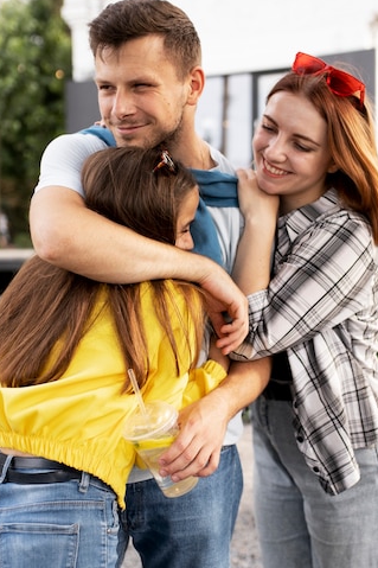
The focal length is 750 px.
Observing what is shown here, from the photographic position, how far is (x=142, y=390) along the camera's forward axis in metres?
1.45

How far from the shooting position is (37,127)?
632 inches

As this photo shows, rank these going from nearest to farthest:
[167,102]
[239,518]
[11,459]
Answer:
[11,459], [167,102], [239,518]

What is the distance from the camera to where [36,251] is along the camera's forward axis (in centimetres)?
152

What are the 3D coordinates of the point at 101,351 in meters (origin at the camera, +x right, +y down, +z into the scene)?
(-0.16, 0.13, 1.40)

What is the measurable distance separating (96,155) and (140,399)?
512 millimetres

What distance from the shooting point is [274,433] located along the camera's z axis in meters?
2.06

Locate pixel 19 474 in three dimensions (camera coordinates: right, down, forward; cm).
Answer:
(-31, 35, 138)

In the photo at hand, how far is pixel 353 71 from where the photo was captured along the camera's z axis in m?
2.03

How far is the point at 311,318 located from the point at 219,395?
31cm

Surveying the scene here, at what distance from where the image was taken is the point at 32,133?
16.3m

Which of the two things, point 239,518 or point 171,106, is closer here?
point 171,106

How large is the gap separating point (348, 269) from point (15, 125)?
14423mm

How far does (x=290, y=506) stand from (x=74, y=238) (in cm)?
114

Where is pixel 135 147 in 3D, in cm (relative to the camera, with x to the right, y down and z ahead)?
(-11, -28, 156)

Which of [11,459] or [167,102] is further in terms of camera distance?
[167,102]

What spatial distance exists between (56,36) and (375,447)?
1545cm

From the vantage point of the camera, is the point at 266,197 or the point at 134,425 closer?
the point at 134,425

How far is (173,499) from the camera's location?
158 cm

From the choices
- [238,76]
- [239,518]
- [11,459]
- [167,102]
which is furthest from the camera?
[238,76]

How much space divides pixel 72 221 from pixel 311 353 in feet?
2.30

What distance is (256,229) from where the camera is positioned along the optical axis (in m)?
1.77

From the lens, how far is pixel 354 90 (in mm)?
1818
